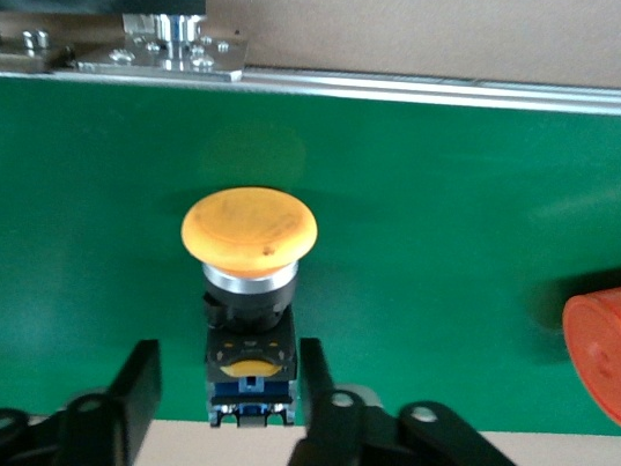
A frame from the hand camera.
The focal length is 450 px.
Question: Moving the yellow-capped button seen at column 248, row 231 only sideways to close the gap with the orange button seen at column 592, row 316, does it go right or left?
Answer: right

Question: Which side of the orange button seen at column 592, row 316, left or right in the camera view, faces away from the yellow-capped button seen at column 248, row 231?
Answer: right

